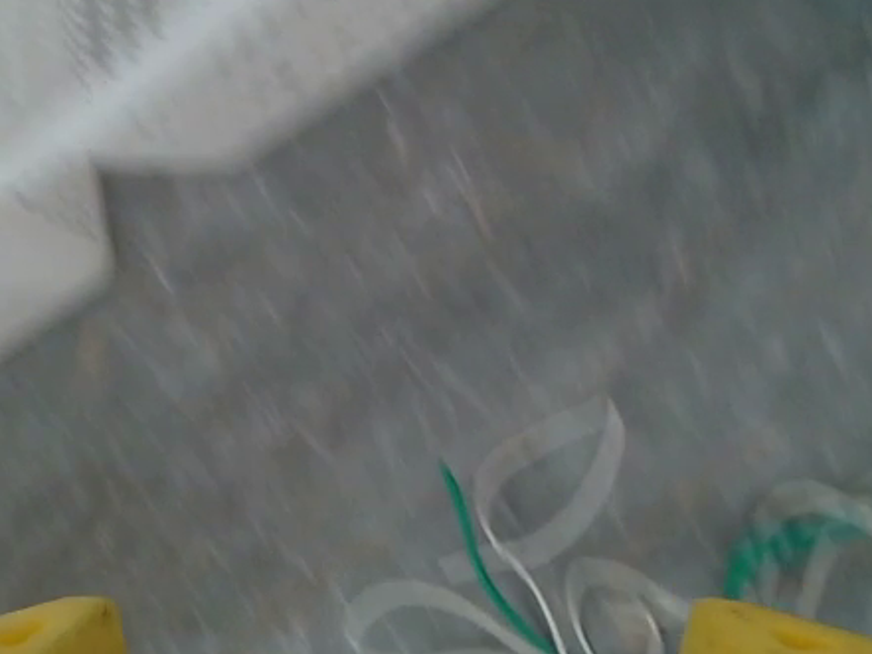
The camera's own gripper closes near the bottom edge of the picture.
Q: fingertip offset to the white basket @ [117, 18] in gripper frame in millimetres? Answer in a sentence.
From the current fingertip position, the white basket @ [117, 18] is reached by moving 126 mm left, 53 mm up and 301 mm forward.

